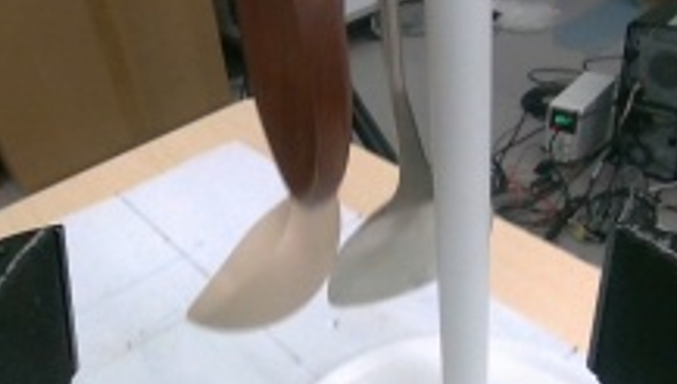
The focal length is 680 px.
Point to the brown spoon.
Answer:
[288, 35]

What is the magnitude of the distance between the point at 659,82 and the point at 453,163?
1.499 metres

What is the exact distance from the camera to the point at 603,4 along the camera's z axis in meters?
2.617

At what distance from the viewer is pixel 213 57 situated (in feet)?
7.079

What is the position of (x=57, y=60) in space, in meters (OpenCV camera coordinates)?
(-0.773, -0.360, 1.813)

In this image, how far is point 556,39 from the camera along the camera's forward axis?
2430mm

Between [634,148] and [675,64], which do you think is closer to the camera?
[675,64]

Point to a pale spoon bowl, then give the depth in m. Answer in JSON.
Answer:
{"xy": [266, 279], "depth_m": 0.254}

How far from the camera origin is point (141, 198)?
0.609 meters

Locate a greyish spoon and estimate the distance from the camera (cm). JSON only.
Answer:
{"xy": [397, 251], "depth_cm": 30.9}

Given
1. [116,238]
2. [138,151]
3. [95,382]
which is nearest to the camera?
[95,382]

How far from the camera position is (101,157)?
2.004m

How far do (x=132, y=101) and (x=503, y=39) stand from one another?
1.303 metres

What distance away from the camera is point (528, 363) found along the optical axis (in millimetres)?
403

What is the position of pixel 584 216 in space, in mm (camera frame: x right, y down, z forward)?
(536, 59, 1562)

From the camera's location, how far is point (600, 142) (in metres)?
1.744

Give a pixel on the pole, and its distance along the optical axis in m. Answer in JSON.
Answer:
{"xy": [457, 176], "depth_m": 0.228}

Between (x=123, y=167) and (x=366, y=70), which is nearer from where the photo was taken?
(x=123, y=167)

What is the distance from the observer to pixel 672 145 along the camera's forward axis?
5.240 feet

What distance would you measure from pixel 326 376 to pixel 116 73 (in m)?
1.730

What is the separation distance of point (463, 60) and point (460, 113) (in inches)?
0.66
